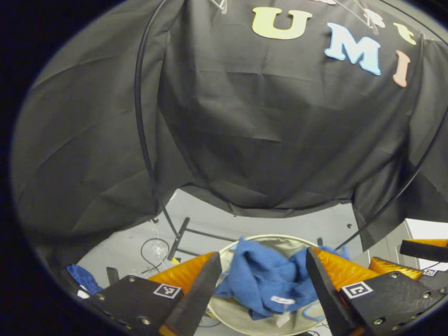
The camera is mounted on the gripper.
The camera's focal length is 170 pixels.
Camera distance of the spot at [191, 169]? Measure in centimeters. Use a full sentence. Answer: From where the picture was taken, the spot at [191, 169] is about 117.7 cm away.
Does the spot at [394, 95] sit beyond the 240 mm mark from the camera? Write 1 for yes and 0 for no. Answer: 1
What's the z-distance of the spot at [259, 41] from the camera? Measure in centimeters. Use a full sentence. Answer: The spot at [259, 41] sits 60.2 cm from the camera.
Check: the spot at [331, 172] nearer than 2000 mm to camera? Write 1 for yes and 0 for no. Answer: 1
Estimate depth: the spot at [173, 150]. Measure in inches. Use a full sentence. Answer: From where the picture was taken, the spot at [173, 150] is about 42.1 in away.
